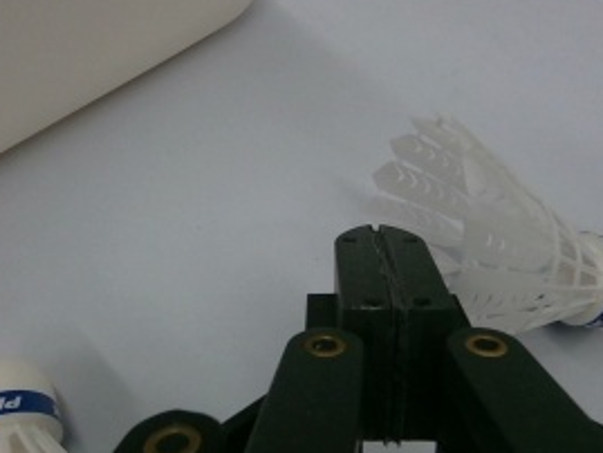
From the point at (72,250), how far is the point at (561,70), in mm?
Approximately 193 mm.
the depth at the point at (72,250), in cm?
15.3 cm from the camera.
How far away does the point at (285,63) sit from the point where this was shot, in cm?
The point at (285,63) sits about 19.4 cm away.
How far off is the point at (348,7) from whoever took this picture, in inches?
The point at (348,7) sits about 8.3 in away.
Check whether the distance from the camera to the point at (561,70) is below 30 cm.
Yes
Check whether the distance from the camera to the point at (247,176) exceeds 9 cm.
Yes
